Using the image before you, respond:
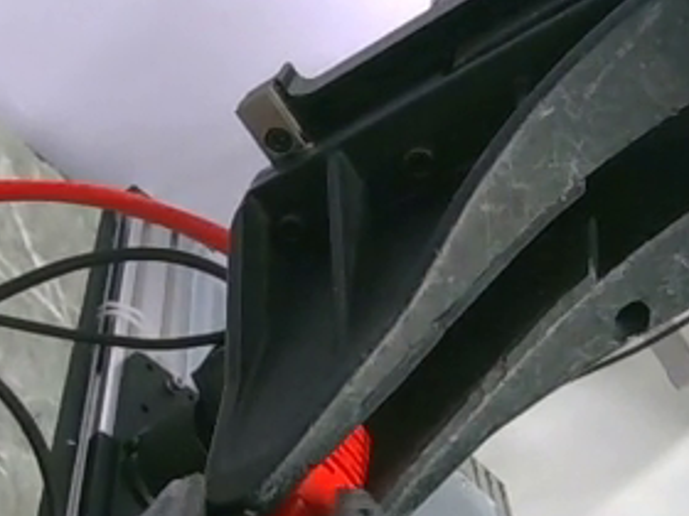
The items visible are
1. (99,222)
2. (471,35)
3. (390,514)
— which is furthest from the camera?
(99,222)

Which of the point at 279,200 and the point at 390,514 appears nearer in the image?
the point at 390,514

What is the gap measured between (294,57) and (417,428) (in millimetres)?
613

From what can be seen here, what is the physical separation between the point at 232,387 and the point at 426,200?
5.1 cm

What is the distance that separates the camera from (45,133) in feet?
2.489

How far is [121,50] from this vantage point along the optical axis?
0.729m

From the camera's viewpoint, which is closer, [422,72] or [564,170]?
[564,170]

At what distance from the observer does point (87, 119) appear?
759mm

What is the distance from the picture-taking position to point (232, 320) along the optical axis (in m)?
0.180

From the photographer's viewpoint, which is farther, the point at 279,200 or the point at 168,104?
the point at 168,104

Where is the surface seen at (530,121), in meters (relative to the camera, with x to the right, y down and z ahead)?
(0.030, -0.022, 0.161)

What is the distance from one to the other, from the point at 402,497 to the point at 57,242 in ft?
1.835

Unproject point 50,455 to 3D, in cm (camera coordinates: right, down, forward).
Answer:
(-16.6, 11.1, 52.8)

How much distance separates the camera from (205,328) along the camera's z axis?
75.7 cm

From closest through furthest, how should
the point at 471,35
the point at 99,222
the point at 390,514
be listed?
the point at 390,514, the point at 471,35, the point at 99,222

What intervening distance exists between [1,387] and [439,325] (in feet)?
1.379

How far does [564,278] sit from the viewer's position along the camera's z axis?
173 mm

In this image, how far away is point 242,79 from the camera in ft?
2.471

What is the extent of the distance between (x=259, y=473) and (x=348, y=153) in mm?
71

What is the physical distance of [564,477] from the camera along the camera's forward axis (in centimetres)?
111.8

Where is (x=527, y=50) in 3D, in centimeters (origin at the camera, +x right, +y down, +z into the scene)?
(3.2, -3.6, 17.6)

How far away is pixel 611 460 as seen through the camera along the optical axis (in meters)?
1.109

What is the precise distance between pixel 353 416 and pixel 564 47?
7.5 centimetres
